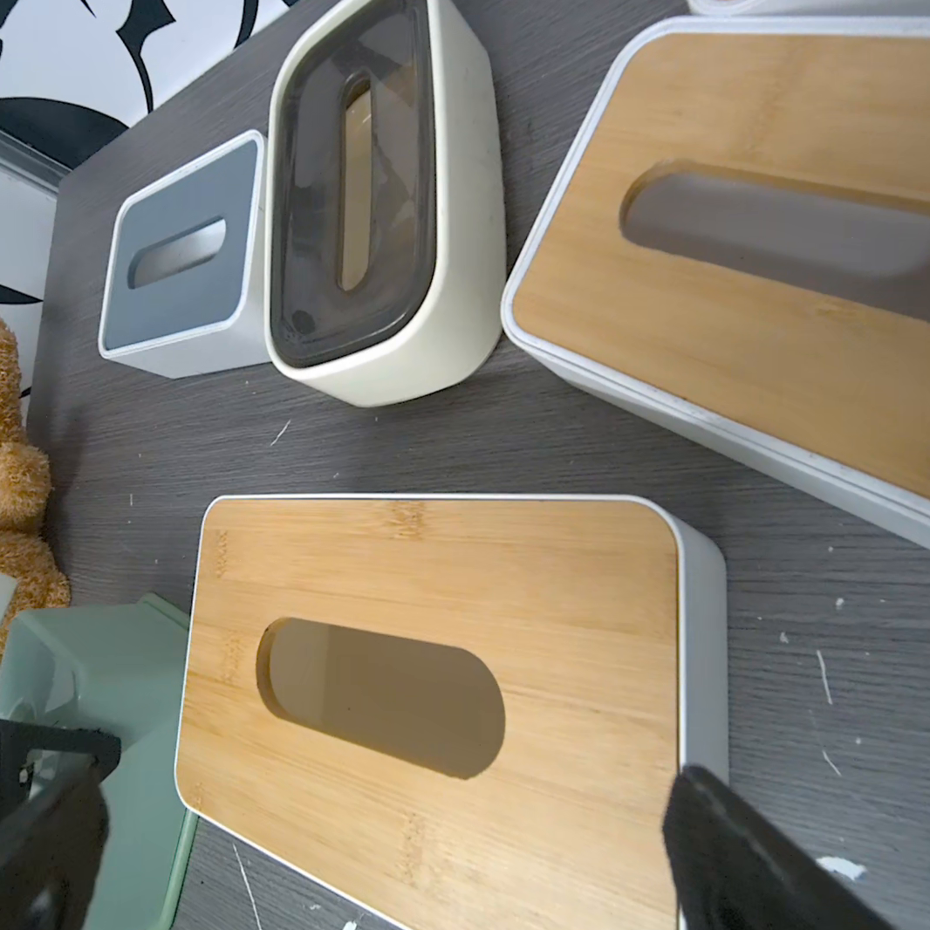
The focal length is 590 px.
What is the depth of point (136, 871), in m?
0.366
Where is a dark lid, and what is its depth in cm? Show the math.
Location: (357, 118)
Opposite edges: (352, 16), (352, 352)
Size in pixels = 352 − 16 = 336 px
Physical size ≈ 18.0 cm
Distance from the camera = focal length × physical size / size in pixels = 590 × 18.0 / 336 = 31.6 cm
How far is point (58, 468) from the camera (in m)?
0.617
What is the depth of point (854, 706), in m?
0.200
